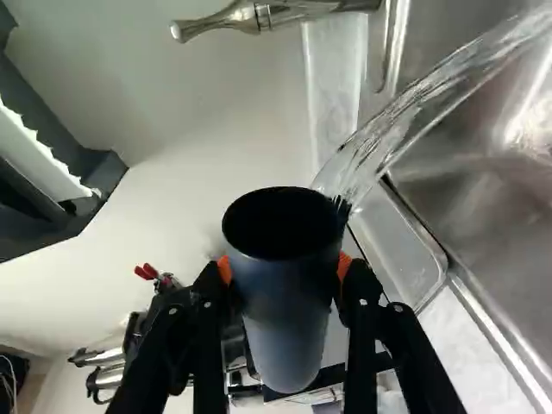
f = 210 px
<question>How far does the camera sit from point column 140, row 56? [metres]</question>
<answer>The camera is 0.34 m from point column 140, row 56.</answer>
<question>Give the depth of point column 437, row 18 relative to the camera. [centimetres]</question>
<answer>The camera is 25 cm from point column 437, row 18.</answer>
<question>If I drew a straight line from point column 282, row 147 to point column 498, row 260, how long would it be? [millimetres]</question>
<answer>The distance is about 433 mm.</answer>
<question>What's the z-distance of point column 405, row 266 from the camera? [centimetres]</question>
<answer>Roughly 41 cm.</answer>
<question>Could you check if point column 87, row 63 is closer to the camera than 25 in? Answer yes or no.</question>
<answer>Yes</answer>
